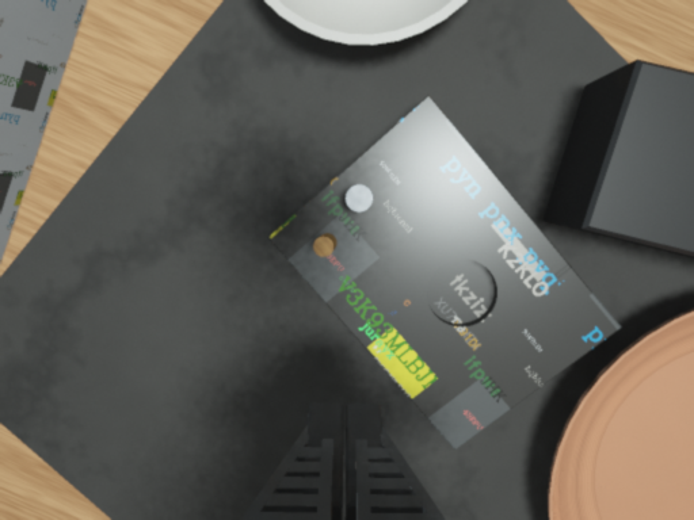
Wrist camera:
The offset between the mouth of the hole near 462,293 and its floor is 0.5 cm.
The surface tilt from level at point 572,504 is 26°.
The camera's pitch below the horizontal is 81°.
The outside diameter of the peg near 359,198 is 0.9 cm.
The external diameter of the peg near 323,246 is 0.7 cm.
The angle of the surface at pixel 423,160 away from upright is 90°.
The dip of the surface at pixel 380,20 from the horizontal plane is 50°.
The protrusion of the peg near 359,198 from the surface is 1.4 cm.
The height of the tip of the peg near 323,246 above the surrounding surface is 1.2 cm.
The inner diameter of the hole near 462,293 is 2.5 cm.
